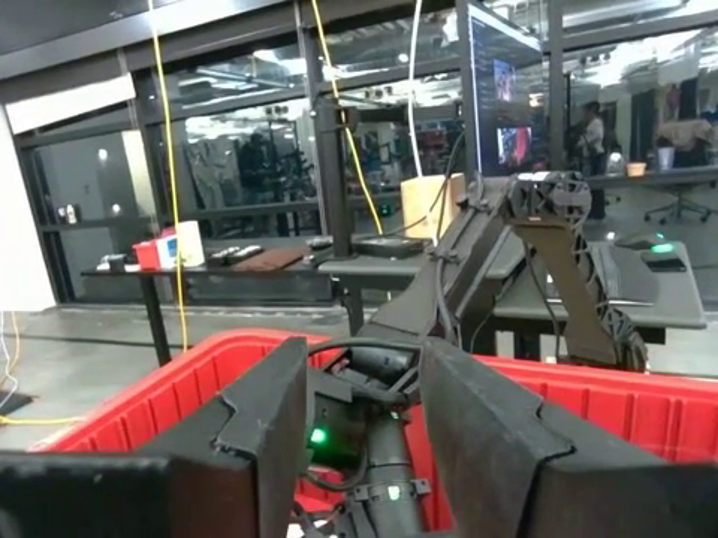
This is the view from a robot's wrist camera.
Measured left/right from the fingertips, the bin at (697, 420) sits 11 inches right.
Ignoring sideways offset, the bin is ahead of the fingertips along the gripper's pointing direction by 9 inches.
